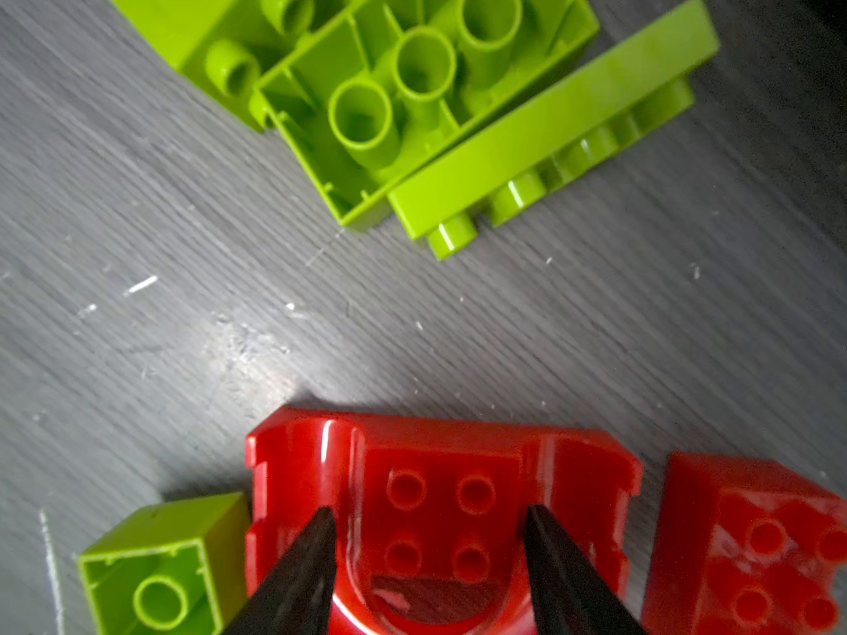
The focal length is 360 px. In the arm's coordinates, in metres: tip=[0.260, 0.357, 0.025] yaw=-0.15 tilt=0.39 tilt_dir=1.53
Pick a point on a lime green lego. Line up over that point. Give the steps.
Lime green lego: at (163, 580)
Going straight down, the gripper lands at: (441, 522)
Gap right in the image: about -0.068 m
Gap up in the image: about -0.009 m
Image right, in the arm's axes = (cos(yaw), sin(yaw)) = (cos(-0.15), sin(-0.15)) = (0.989, -0.149)
Image up, in the arm's axes = (-sin(yaw), cos(yaw)) = (0.149, 0.989)
Move = gap right * image right + gap up * image up = -0.068 * (0.989, -0.149) + (-0.009) * (0.149, 0.989) = (-0.069, 0.001) m
Goal = tip + move = (0.260, 0.357) + (-0.069, 0.001) = (0.191, 0.358) m
Distance to move = sqrt((-0.069)^2 + 0.001^2) = 0.069 m
Lined up before the move (within 0.02 m)? 0.069 >= 0.02, so no
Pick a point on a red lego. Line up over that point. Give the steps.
Red lego: at (756, 541)
Going straight down, the gripper lands at: (441, 522)
Gap right in the image: about 0.074 m
Gap up in the image: about 0.003 m
Image right, in the arm's axes = (cos(yaw), sin(yaw)) = (cos(-0.15), sin(-0.15)) = (0.989, -0.149)
Image up, in the arm's axes = (-sin(yaw), cos(yaw)) = (0.149, 0.989)
Move = gap right * image right + gap up * image up = 0.074 * (0.989, -0.149) + 0.003 * (0.149, 0.989) = (0.074, -0.008) m
Goal = tip + move = (0.260, 0.357) + (0.074, -0.008) = (0.334, 0.349) m
Distance to move = sqrt(0.074^2 + (-0.008)^2) = 0.074 m
Lined up before the move (within 0.02 m)? 0.074 >= 0.02, so no
